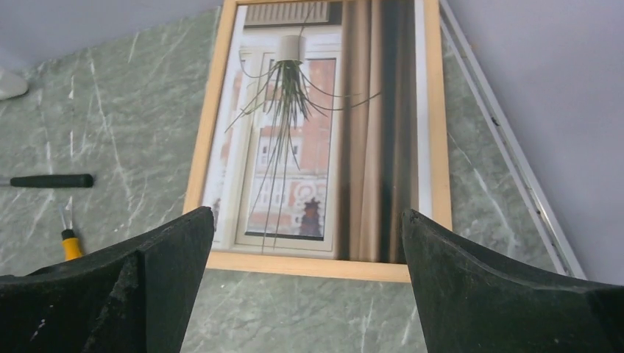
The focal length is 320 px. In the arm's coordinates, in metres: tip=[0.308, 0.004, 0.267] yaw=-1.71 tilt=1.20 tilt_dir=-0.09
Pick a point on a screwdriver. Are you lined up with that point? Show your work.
Screwdriver: pixel (70, 243)
Spot straight below the gripper: (345, 257)
Offset right in the picture ≈ -0.373 m
Offset up in the picture ≈ 0.023 m
Picture right, in the arm's axes = (cos(yaw), sin(yaw)) = (cos(-1.71), sin(-1.71)) = (-0.139, -0.990)
Picture up, in the arm's axes = (-sin(yaw), cos(yaw)) = (0.990, -0.139)
Move = offset right * picture right + offset up * picture up = -0.373 * (-0.139, -0.990) + 0.023 * (0.990, -0.139) = (0.075, 0.366) m
Goal = tip + move = (0.308, 0.004) + (0.075, 0.366) = (0.383, 0.370) m
Length of the move = sqrt(0.075^2 + 0.366^2) = 0.374 m
Lined up (within 0.02 m)? 0.374 >= 0.02, so no
